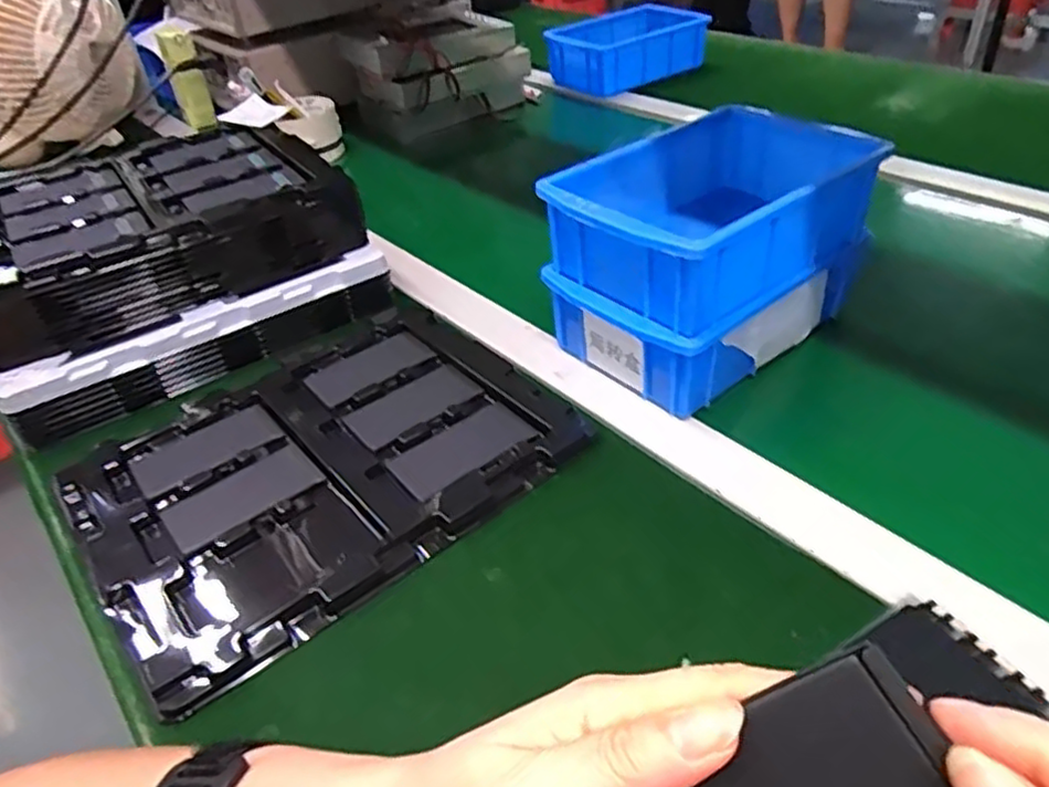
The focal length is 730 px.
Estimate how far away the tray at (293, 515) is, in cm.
46.1
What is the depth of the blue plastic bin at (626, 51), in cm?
102.4
